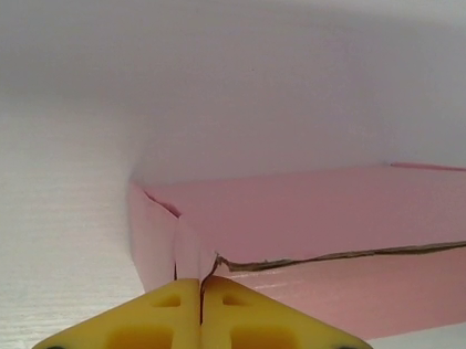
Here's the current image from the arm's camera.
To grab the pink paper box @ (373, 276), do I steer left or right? right
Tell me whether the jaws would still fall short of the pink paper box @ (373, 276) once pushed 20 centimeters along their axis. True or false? False.
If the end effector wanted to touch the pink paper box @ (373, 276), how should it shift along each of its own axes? Right: 8.8 centimeters, then down: 9.3 centimeters, then forward: 10.6 centimeters.
